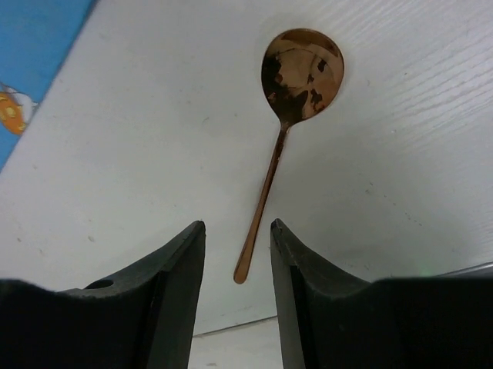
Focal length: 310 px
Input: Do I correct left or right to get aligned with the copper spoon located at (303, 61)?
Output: right
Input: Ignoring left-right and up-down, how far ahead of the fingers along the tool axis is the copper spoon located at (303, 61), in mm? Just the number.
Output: 65
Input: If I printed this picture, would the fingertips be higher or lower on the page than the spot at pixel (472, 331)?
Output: higher
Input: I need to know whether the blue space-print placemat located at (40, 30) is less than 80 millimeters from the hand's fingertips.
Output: no
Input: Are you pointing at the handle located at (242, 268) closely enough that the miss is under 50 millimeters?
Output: no
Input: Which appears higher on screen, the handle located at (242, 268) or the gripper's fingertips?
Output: the gripper's fingertips
